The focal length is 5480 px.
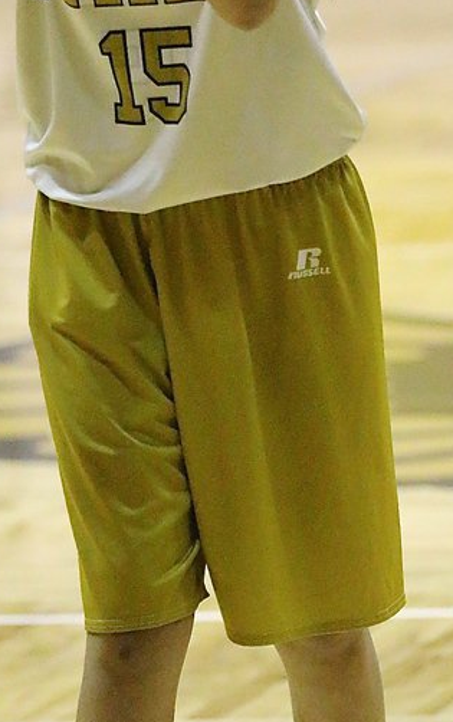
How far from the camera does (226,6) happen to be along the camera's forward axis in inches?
190

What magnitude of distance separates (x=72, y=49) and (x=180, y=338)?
0.30 m

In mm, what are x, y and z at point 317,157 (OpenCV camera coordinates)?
(90, -202, 5434)

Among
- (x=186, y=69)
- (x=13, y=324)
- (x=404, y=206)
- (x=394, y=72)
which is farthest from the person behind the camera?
(x=394, y=72)

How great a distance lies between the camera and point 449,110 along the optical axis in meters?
19.4

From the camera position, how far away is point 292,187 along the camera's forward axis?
214 inches

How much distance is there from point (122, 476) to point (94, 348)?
0.13 meters

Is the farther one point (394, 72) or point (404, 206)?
point (394, 72)

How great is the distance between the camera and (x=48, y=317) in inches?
213

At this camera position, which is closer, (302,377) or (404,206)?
(302,377)

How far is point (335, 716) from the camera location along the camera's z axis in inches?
221

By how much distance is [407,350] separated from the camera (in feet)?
40.0

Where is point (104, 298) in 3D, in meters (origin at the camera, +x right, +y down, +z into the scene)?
(-0.12, -0.06, 5.35)

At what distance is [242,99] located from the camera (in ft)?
17.5

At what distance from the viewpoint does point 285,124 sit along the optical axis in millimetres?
5391

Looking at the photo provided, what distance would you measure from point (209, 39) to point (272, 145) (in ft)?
0.49

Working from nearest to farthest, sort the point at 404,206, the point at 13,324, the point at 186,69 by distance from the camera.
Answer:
the point at 186,69
the point at 13,324
the point at 404,206

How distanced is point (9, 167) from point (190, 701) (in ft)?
32.1

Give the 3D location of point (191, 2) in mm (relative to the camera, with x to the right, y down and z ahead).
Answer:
(-33, -345, 5264)

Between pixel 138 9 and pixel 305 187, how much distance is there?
283mm

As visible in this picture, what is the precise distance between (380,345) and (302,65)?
365 mm

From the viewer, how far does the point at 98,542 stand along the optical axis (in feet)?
17.5

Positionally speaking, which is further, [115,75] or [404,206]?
[404,206]
